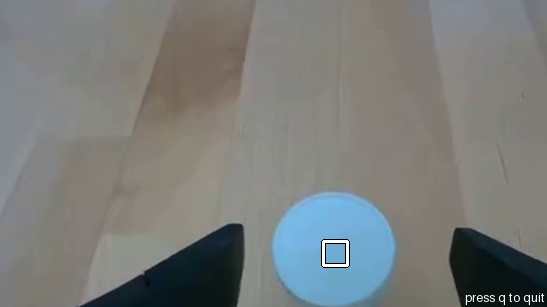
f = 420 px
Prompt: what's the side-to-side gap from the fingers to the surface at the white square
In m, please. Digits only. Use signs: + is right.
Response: -0.005

